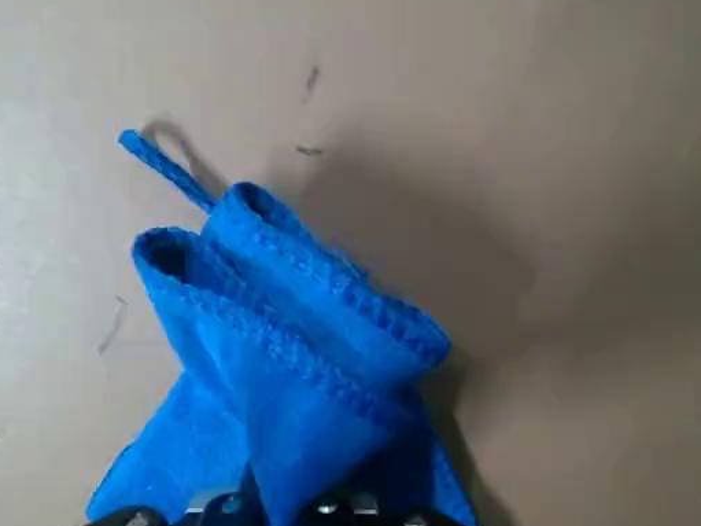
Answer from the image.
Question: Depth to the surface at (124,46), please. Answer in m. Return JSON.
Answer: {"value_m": 0.139}

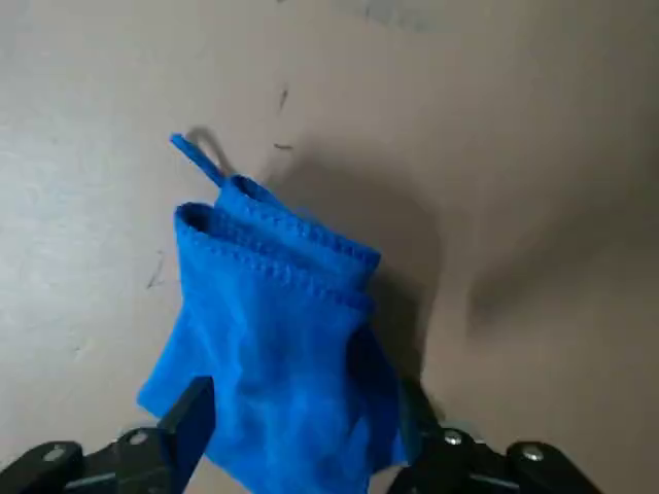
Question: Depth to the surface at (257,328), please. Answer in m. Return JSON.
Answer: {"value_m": 0.136}

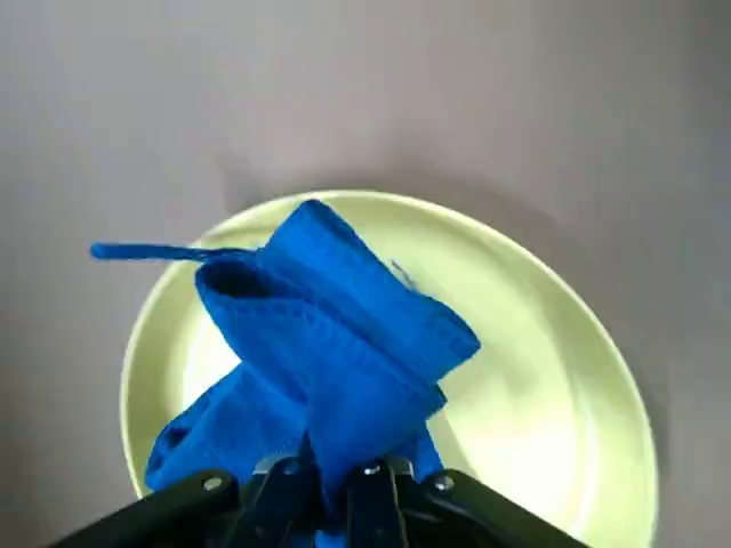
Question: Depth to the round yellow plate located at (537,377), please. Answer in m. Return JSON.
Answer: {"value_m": 0.155}

